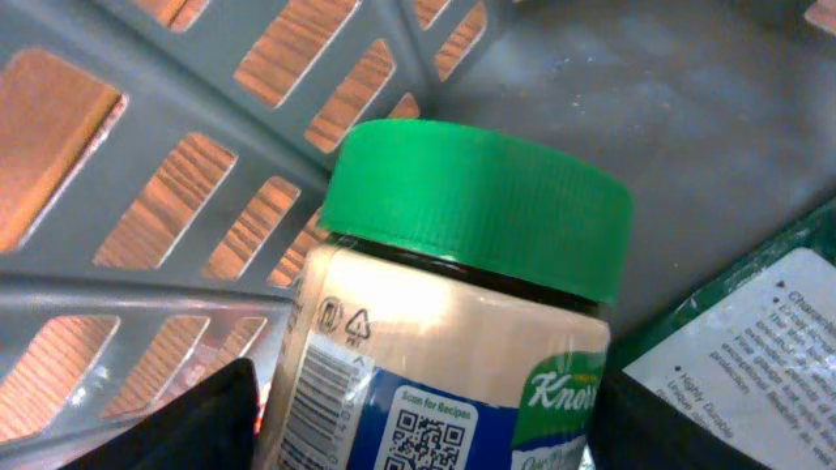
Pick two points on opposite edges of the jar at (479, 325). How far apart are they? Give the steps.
Actual size ≈ 5.6 cm
Edge pixels: (300, 281), (603, 356)
Size in pixels = sqrt((603 - 300)^2 + (356 - 281)^2) = 312 px
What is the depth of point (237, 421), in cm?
8.6
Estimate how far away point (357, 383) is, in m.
0.067
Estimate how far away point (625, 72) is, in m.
0.130
